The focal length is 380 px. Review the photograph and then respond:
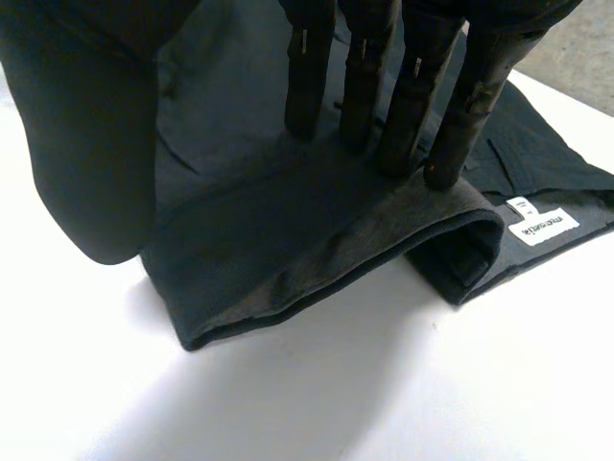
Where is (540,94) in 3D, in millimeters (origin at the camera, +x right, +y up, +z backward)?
(366, 205, -579)

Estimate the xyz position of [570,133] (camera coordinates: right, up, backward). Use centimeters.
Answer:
(36.0, 12.7, -50.5)

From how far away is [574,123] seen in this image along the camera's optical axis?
0.529 metres

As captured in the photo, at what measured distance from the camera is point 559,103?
1.889ft

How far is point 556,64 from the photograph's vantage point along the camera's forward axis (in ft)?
2.006

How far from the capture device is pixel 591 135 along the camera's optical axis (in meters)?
0.512

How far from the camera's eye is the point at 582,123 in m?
0.537

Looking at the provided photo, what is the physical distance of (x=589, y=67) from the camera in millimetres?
584

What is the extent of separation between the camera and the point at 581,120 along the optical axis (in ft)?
1.788

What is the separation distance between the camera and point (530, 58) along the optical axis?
0.633 meters

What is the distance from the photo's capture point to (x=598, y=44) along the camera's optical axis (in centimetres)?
57.0
